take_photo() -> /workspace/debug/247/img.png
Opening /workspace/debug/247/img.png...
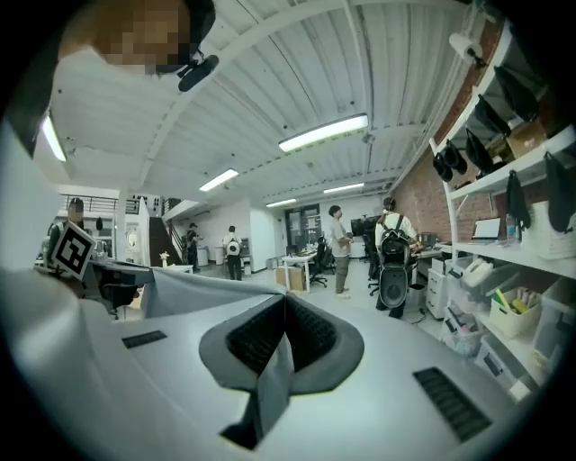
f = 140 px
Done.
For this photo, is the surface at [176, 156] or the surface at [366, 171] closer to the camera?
the surface at [176, 156]
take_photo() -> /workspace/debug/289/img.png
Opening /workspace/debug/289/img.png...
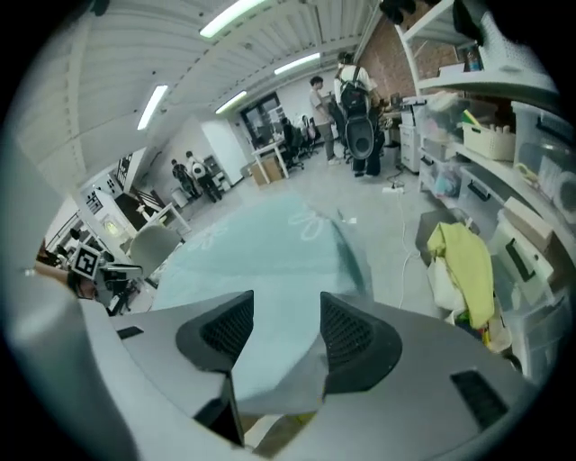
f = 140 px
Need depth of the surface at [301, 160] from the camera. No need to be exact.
12 ft
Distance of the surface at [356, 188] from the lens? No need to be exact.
5 ft
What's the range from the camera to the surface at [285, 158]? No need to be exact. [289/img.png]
9 ft
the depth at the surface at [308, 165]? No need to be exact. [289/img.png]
10 ft
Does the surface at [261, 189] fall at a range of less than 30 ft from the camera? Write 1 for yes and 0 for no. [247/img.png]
1
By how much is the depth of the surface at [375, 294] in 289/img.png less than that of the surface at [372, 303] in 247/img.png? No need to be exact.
4 ft
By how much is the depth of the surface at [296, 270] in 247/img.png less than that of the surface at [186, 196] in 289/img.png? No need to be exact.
6 ft
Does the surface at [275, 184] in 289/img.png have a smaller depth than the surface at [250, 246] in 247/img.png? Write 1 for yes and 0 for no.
1
